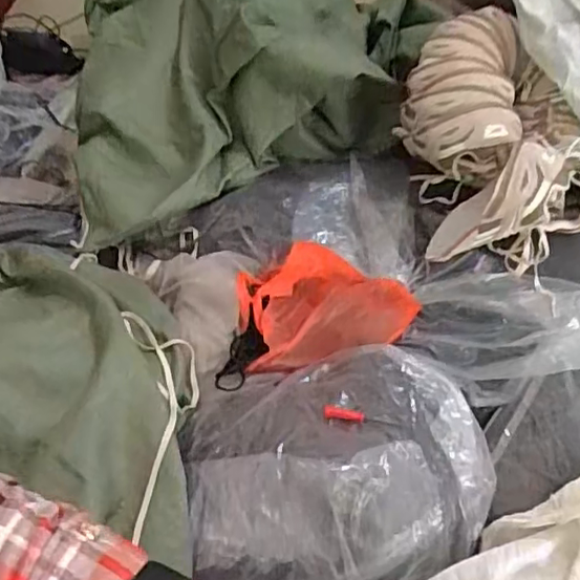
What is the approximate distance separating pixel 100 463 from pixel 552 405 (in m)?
0.579

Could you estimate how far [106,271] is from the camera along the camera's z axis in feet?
3.353

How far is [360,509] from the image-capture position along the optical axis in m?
0.686

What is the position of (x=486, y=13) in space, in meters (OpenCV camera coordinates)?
(0.345, -0.487, 1.145)

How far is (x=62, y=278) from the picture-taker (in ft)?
2.946

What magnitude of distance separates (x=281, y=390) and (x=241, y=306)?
0.169 meters

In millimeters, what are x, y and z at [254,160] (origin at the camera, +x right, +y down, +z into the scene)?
(-64, -228, 1135)

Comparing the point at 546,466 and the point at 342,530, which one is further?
the point at 546,466

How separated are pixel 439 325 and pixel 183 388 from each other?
0.395 meters

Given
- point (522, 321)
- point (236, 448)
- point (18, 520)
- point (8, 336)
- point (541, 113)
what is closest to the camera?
point (18, 520)

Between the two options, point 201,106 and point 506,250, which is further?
point 201,106

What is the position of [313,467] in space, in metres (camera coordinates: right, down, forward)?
(0.025, 0.196, 0.699)

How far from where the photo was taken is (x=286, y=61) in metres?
1.157

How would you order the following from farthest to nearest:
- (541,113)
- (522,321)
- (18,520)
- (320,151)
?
(320,151), (541,113), (522,321), (18,520)

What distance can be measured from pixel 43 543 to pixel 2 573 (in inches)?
0.89

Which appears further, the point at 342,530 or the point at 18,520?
the point at 342,530

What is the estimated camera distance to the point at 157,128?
1.157 meters

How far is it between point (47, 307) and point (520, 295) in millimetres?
701

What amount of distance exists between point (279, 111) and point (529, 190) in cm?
47.8

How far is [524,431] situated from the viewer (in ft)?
2.725

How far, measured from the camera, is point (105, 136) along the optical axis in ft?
3.830

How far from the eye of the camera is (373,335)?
93.2 cm

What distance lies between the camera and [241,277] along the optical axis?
3.174 feet
